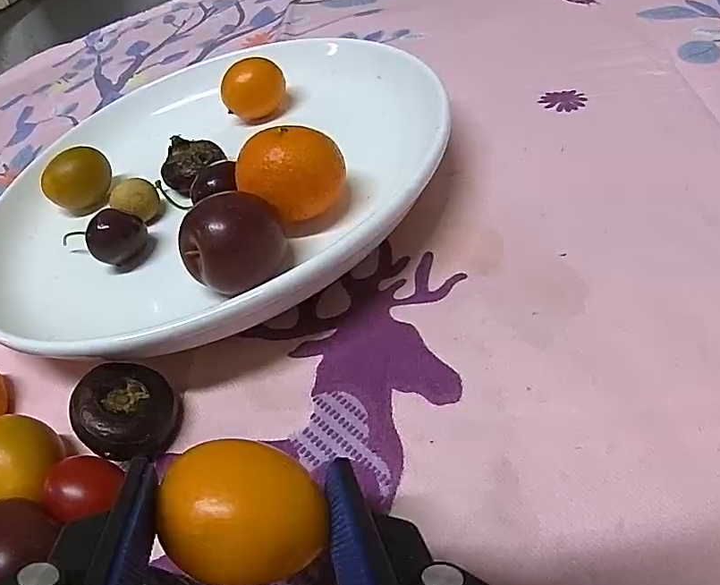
camera range to pixel (647,248)	18.9cm
farther object (pixel (431,583) | pixel (598,38))	pixel (598,38)
measured depth of pixel (252,35)	41.9cm
